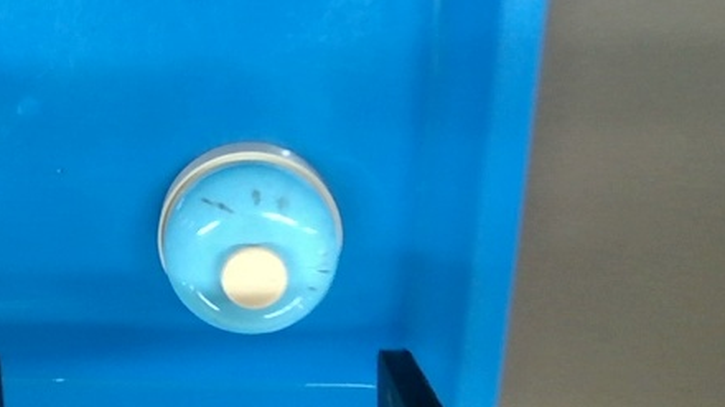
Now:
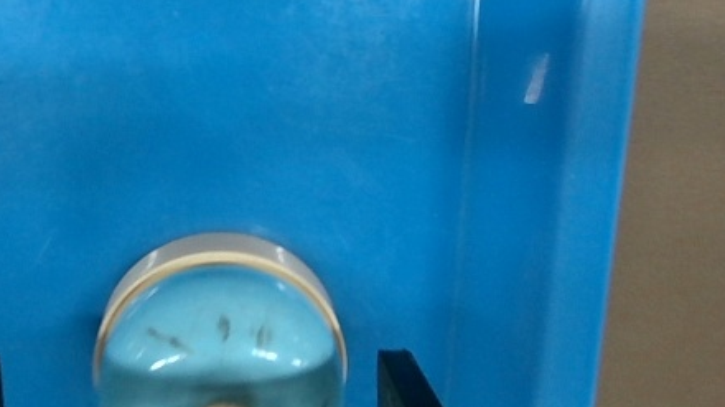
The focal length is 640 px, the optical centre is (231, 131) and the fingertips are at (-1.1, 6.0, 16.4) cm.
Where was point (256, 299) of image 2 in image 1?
[278, 180]
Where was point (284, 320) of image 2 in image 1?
[297, 194]
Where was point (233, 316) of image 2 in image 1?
[262, 189]
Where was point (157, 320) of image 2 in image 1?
[208, 193]
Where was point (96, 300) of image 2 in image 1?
[158, 190]
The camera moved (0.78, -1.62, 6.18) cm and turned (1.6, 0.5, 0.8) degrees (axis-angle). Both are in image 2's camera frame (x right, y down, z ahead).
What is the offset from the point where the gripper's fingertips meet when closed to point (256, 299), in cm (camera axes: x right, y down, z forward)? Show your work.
Same point in image 1: (278, 180)
Lens distortion: small
Corrected for the turn = (278, 180) rotated by (-1.6, -0.5, -0.8) degrees = (273, 197)
Parallax in y = 197 - 299 = -102 px
Pixels from centre = 197 - 131 = 66 px
Depth = (focal length · move down - pixels from centre · move ahead) / parallax = (640 · (-1.62) - 66 · 6.18) / (-102) = (-1036.8 - 407.88) / (-102) = -1444.68 / (-102) = 14.2 cm
Right of the camera = (x - centre x) · depth / focal length = (256 - 231) · 14.2 / 640 = 0.6 cm
Down from the camera = (y - centre y) · depth / focal length = (299 - 131) · 14.2 / 640 = 3.7 cm
From the fingertips = (right, down, depth) - fingertips = (0.6, 3.7, 14.2) - (-1.1, 6.0, 16.4) = (1.7, -2.3, -2.2) cm
Would the fingertips close on that exact spot? no
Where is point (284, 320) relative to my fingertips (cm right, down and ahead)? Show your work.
Same point in image 1: (297, 194)
Lens distortion: small
Corrected for the turn = (297, 194) rotated by (-1.6, -0.5, -0.8) degrees = (293, 211)
Parallax in y = 211 - 320 = -109 px
Pixels from centre = 211 - 131 = 80 px
Depth = (focal length · move down - pixels from centre · move ahead) / parallax = (640 · (-1.62) - 80 · 6.18) / (-109) = (-1036.8 - 494.4) / (-109) = -1531.2 / (-109) = 14.0 cm
Right of the camera = (x - centre x) · depth / focal length = (284 - 231) · 14.0 / 640 = 1.2 cm
Down from the camera = (y - centre y) · depth / focal length = (320 - 131) · 14.0 / 640 = 4.1 cm
From the fingertips = (right, down, depth) - fingertips = (1.2, 4.1, 14.0) - (-1.1, 6.0, 16.4) = (2.3, -1.9, -2.4) cm
Would the fingertips close on that exact spot? no
